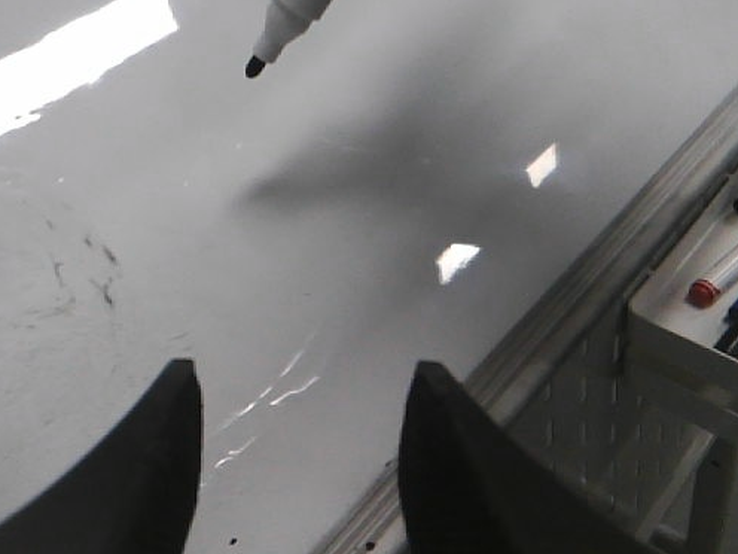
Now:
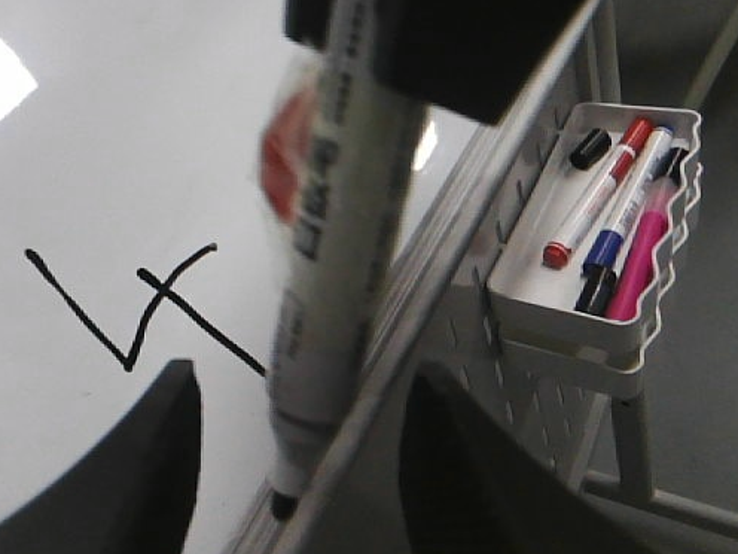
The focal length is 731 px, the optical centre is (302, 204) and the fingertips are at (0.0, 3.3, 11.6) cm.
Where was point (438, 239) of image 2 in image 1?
[625, 242]
